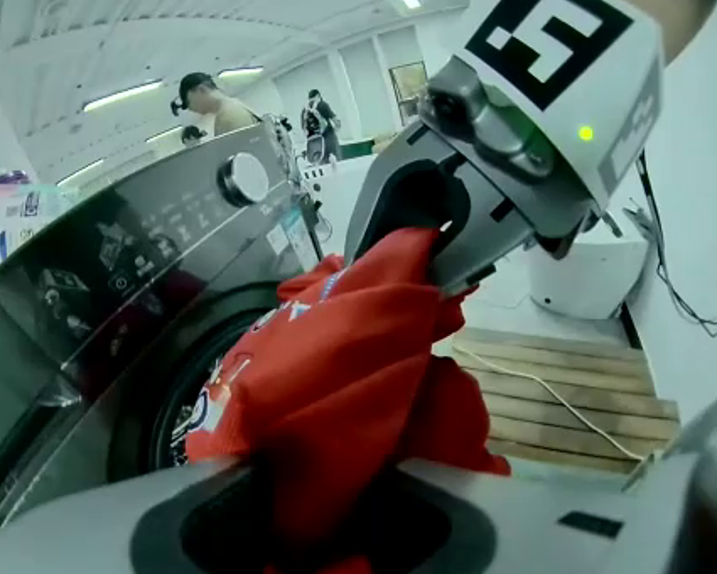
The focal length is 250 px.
> Estimate depth: the point at (176, 346). [cm] Format: JSON
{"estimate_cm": 20.6}
> Estimate depth: the point at (78, 436). [cm] Format: JSON
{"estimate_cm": 10.7}
> Estimate depth: the point at (493, 313). [cm] Format: JSON
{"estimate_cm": 136.2}
> Estimate depth: the point at (262, 140). [cm] Format: JSON
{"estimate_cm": 32.9}
> Estimate depth: the point at (171, 215). [cm] Format: JSON
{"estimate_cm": 20.2}
> Estimate depth: the point at (284, 93). [cm] Format: JSON
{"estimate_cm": 431.4}
> Let me check the distance from the point at (262, 140) to the point at (176, 346). [cm] Format: JSON
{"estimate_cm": 30.3}
